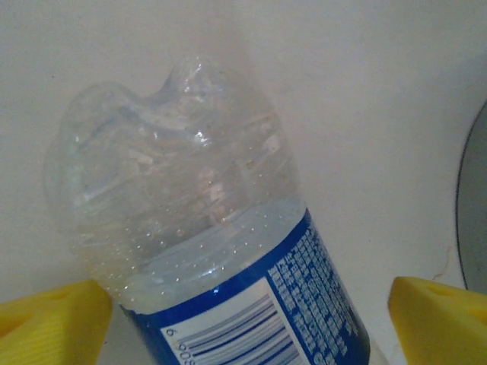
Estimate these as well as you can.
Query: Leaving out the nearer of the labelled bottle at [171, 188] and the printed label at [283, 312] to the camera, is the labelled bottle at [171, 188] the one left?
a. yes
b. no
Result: a
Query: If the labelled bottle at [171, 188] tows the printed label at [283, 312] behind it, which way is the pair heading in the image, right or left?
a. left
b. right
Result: a
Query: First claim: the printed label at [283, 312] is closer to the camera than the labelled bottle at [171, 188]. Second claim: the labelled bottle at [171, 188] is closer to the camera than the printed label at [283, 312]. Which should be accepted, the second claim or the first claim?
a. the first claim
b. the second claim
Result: a
